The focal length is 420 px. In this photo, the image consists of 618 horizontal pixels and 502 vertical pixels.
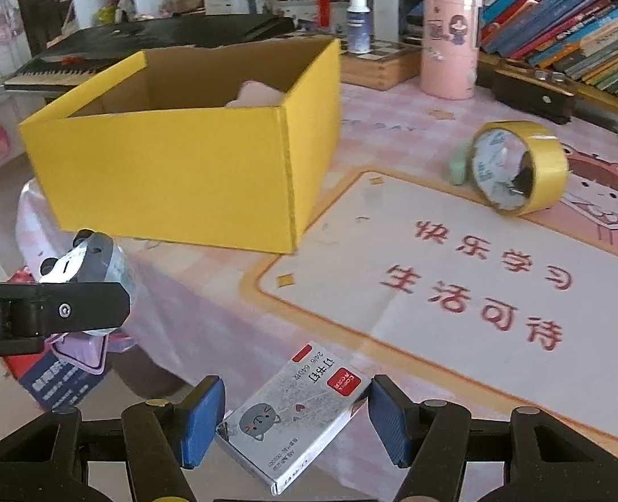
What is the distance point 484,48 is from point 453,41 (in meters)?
0.211

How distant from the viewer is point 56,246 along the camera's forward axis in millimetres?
499

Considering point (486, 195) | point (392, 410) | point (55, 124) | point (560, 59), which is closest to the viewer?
point (392, 410)

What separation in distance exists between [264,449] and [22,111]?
2857 millimetres

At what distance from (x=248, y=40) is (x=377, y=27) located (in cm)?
24.5

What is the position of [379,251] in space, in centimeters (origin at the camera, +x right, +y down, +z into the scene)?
(5.5, 0.0, 32.8)

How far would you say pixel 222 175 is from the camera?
289mm

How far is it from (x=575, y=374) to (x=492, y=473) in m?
0.091

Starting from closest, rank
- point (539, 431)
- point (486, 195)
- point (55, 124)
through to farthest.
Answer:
point (539, 431) → point (55, 124) → point (486, 195)

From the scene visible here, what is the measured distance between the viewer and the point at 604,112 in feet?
1.857

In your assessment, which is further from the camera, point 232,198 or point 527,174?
point 527,174

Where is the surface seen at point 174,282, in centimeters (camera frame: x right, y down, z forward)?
(-10.4, 2.4, 31.8)

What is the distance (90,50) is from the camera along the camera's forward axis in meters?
0.965

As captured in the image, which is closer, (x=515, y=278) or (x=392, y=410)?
(x=392, y=410)

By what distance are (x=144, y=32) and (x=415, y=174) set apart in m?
0.886

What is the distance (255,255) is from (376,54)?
1.482ft

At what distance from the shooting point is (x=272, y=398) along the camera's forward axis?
13.3cm

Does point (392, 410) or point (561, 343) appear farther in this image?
point (561, 343)

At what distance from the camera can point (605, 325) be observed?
10.19 inches

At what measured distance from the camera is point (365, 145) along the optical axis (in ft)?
1.535

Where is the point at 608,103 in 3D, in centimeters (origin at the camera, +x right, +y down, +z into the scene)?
(49.3, -25.2, 54.1)

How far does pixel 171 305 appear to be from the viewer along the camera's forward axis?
1.118 feet

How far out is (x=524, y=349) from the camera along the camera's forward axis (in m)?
0.250
